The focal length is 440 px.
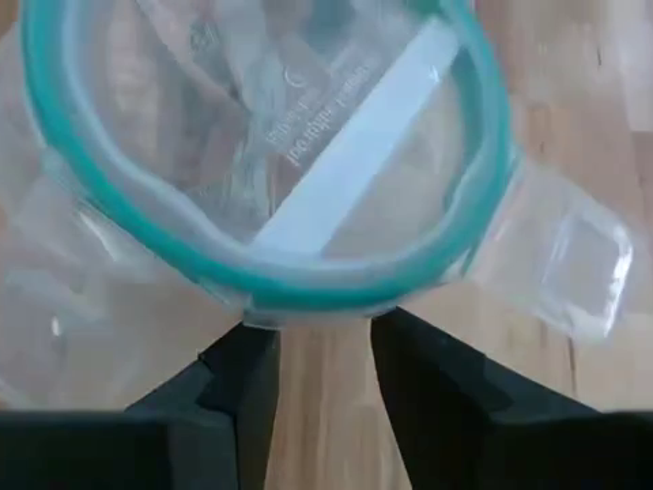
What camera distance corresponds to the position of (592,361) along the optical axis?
0.196 metres

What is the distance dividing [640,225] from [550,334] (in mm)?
80

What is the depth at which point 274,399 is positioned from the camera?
0.092 meters

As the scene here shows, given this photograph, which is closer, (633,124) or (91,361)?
(91,361)

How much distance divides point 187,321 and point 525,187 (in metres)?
0.171

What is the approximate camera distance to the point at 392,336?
91mm

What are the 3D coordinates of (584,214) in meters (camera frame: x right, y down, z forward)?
(0.124, -0.015, 0.223)

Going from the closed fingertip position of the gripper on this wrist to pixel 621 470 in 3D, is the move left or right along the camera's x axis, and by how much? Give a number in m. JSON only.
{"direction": "right", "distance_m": 0.024}

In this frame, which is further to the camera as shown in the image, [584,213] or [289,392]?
[584,213]

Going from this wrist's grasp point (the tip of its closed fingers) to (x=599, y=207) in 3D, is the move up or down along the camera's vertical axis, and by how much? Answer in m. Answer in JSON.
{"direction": "up", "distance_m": 0.038}

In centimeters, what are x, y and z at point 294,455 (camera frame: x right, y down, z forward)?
(-1.3, 8.1, 16.7)

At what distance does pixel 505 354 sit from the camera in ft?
0.621

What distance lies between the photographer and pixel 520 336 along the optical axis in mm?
193

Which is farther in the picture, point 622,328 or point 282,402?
point 622,328

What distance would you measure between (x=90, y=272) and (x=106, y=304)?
1.6cm

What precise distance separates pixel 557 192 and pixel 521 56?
3.40 inches

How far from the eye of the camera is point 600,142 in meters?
0.243

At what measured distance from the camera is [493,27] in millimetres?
260

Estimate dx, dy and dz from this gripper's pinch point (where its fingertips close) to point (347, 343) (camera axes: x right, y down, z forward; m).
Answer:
(0.007, 0.020, 0.071)

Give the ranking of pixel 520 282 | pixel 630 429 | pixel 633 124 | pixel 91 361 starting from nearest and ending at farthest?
pixel 630 429 → pixel 91 361 → pixel 520 282 → pixel 633 124

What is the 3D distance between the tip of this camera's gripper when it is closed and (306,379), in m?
0.073

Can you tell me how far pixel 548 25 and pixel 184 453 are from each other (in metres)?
0.312

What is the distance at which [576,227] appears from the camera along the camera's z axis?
0.718 feet

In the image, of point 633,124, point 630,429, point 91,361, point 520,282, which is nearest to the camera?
point 630,429

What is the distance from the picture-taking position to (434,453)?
0.245 ft

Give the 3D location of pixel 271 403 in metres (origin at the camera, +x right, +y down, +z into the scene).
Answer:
(-0.011, 0.032, 0.087)

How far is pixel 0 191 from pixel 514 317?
23.2 cm
